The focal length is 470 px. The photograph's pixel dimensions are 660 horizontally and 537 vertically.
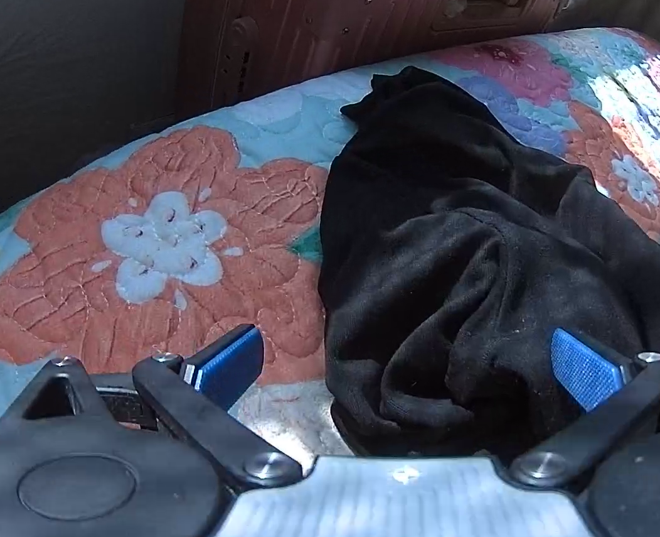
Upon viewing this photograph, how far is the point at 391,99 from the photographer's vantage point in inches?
9.84

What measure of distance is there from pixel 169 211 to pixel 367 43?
0.212m

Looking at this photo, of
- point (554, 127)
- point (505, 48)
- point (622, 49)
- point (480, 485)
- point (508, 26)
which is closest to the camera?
point (480, 485)

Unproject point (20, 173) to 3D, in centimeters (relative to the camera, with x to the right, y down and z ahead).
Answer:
(-42.8, -11.4, 52.8)

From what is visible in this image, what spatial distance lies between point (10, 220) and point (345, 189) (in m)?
0.190

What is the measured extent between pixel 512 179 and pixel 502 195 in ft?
0.092

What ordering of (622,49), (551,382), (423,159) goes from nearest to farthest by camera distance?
(551,382) → (423,159) → (622,49)

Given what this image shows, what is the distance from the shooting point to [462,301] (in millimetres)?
182

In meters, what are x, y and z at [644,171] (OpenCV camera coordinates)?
(0.280, -0.083, 0.346)

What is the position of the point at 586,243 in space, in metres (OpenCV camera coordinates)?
(0.126, -0.011, 0.207)

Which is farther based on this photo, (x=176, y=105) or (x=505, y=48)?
(x=176, y=105)

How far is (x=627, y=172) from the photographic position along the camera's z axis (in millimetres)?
335

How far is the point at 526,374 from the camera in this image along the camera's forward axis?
0.148 m

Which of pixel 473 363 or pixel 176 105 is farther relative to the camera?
pixel 176 105

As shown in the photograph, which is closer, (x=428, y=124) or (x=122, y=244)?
(x=122, y=244)

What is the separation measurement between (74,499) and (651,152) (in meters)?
0.504

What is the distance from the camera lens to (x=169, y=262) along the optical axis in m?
0.211

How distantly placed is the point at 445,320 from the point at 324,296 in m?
0.057

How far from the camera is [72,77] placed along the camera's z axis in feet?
1.583

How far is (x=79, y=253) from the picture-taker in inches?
8.07

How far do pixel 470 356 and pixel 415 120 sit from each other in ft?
0.454

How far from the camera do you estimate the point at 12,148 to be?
1.618 feet

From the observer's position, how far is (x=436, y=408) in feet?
0.573
